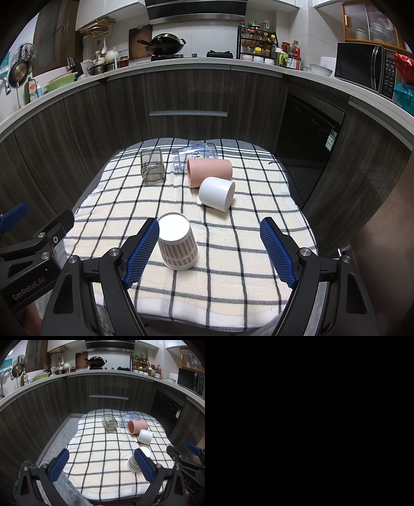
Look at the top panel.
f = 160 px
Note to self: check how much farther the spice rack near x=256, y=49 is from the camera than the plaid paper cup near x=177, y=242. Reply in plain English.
Just about 75.5 cm.

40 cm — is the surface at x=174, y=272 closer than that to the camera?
Yes.

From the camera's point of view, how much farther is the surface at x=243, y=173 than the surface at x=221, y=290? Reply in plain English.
23.5 cm more distance.

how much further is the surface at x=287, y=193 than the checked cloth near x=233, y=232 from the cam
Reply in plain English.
My estimate is 8.7 cm.

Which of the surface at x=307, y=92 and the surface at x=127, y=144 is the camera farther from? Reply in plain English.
It's the surface at x=127, y=144.

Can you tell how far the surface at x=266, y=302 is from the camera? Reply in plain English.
Somewhere near 19.2 cm.

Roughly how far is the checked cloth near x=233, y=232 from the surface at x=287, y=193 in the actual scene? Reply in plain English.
Around 19.9 cm.

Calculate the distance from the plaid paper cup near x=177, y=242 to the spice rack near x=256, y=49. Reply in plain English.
It's about 144.5 cm.

